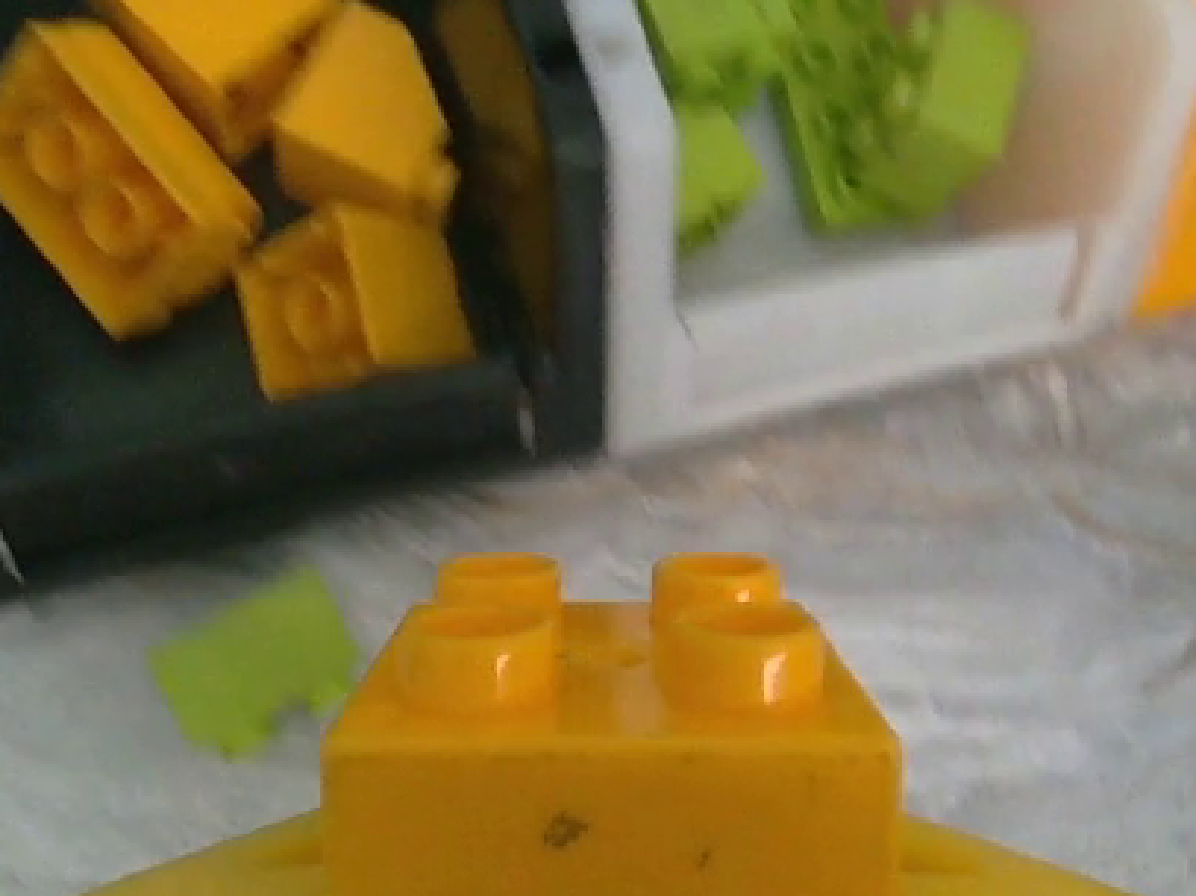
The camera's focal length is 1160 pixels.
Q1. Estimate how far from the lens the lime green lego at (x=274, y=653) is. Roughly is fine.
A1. 20 cm.

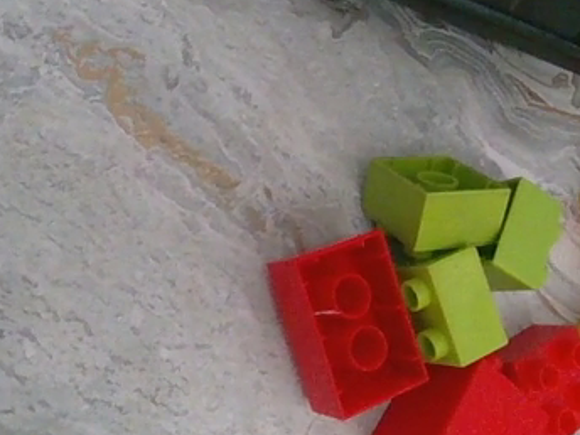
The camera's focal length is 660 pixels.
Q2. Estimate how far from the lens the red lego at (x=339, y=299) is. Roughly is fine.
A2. 20 cm.

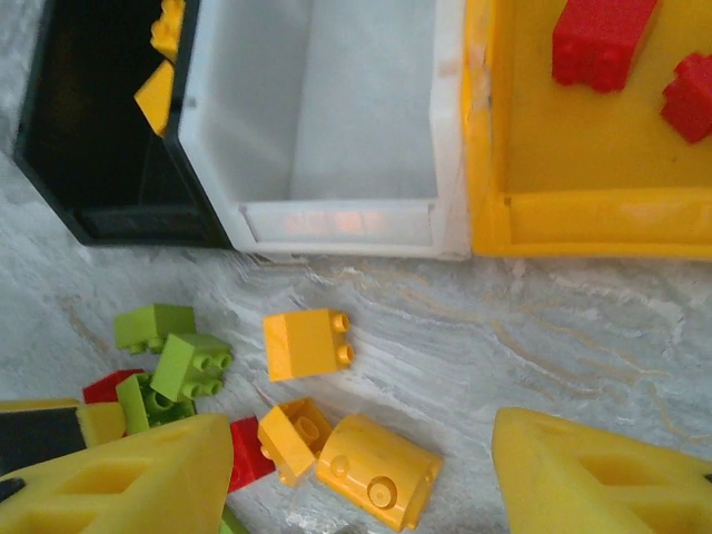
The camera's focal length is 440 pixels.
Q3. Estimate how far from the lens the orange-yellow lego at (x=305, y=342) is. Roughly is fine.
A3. 21 cm.

